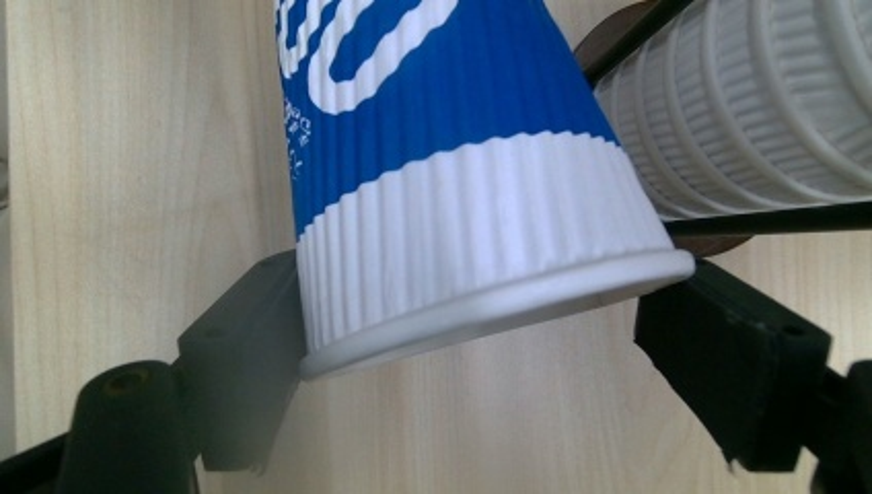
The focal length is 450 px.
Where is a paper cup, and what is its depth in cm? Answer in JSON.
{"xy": [480, 229], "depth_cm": 5.2}
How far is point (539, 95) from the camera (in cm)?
6.0
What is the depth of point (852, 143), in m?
0.092
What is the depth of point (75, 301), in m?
0.161
